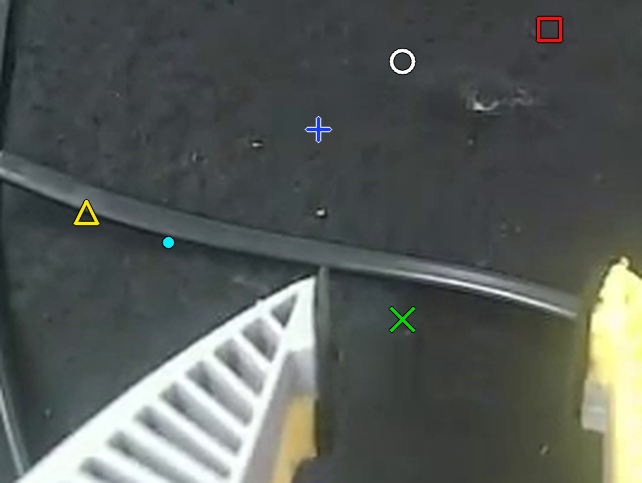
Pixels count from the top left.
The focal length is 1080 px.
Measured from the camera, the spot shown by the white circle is twenty-one centimetres away.
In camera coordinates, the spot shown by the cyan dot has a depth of twenty centimetres.
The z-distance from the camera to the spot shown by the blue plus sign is twenty-one centimetres.
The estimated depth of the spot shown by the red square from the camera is twenty-two centimetres.
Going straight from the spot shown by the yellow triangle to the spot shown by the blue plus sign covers four centimetres.
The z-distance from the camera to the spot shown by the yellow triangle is twenty centimetres.
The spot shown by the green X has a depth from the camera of nineteen centimetres.
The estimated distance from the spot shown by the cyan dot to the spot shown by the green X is four centimetres.
